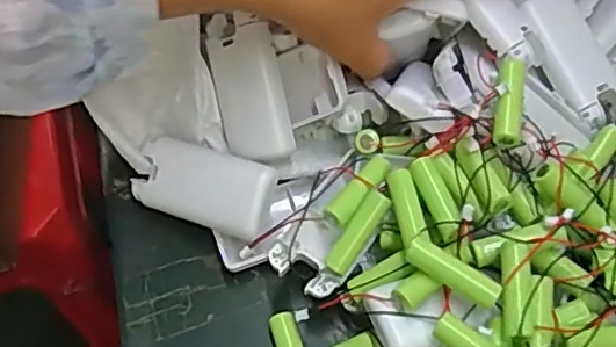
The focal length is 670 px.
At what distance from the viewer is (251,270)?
1.331 feet

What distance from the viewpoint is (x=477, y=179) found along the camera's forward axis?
0.357 meters

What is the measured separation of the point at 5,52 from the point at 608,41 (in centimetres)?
36.4

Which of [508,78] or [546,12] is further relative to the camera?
[546,12]

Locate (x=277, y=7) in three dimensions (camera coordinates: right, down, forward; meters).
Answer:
(-0.015, -0.085, 0.348)

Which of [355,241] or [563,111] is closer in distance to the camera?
[355,241]

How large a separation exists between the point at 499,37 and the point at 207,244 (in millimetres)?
217

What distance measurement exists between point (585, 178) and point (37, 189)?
0.583m

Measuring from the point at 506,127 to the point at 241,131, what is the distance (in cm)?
15.7

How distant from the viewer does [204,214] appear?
1.318ft

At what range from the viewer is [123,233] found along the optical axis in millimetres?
424

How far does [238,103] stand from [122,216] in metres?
0.102

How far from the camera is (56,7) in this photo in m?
0.316

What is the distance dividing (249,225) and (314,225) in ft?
0.130

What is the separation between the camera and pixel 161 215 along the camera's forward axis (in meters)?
0.428

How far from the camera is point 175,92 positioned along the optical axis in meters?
0.411

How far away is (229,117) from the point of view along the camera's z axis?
41.7 centimetres

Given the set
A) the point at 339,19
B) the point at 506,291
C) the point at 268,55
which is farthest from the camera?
the point at 268,55

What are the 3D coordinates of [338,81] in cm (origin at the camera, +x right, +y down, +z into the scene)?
(1.8, -5.3, 39.0)

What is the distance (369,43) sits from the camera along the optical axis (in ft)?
1.246

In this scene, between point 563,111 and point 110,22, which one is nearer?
point 110,22

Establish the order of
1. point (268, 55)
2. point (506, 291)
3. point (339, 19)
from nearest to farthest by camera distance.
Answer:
1. point (506, 291)
2. point (339, 19)
3. point (268, 55)

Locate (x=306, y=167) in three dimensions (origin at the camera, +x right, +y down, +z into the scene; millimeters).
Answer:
(-1, -4, 421)
